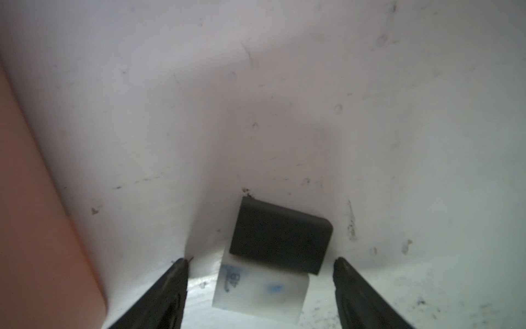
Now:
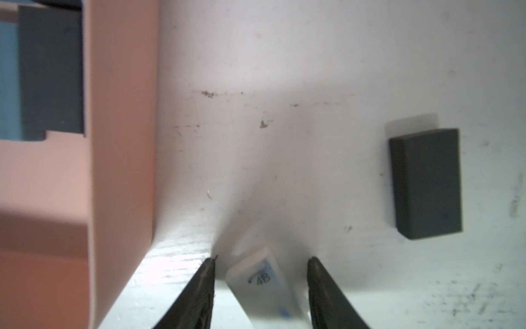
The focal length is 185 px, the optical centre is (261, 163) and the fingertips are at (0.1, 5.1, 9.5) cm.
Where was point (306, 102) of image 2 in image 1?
[129, 183]
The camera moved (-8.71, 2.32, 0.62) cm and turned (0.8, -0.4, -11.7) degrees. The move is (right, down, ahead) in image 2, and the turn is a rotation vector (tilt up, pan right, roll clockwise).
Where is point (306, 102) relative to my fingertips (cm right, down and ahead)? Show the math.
Match in image 1: (129, 183)
Lens distortion: small
Without the rotation = (129, 183) rotated by (-0.8, 0.4, 11.7) degrees = (129, 159)
Shift in x = 129 − 306 = -177 px
Pixels from centre = 129 − 261 = -132 px
Depth = (focal length × move right − pixels from centre × move ahead) ÷ shift = (185 × (-8.71) − (-132) × 0.62) ÷ (-177) = (-1611.35 − (-81.84)) ÷ (-177) = -1529.51 ÷ (-177) = 8.6 cm
Right of the camera ≈ 2.1 cm
Down from the camera ≈ -2.6 cm
From the fingertips = (right, down, depth) − fingertips = (2.1, -2.6, 8.6) − (0.1, 5.1, 9.5) = (2.0, -7.7, -0.9) cm
If I closed now, would that point be between the fingertips? no
